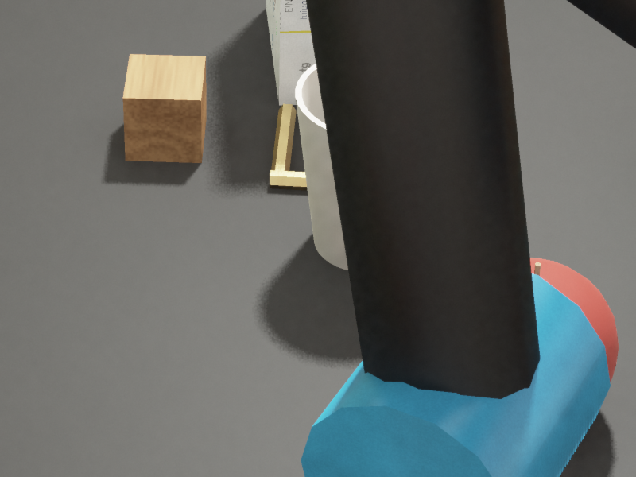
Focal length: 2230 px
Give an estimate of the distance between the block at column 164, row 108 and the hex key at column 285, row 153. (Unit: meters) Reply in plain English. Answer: Best guess: 0.066m.
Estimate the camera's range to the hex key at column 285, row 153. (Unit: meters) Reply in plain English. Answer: Close to 1.139m.
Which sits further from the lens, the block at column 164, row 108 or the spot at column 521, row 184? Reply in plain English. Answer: It's the block at column 164, row 108.
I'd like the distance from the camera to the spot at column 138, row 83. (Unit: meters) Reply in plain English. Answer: The camera is 1.130m from the spot at column 138, row 83.
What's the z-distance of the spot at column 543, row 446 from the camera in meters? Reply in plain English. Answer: The spot at column 543, row 446 sits about 0.779m away.
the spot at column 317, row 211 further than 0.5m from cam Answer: Yep
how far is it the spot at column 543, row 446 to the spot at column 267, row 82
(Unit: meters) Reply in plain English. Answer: The distance is about 0.464m.
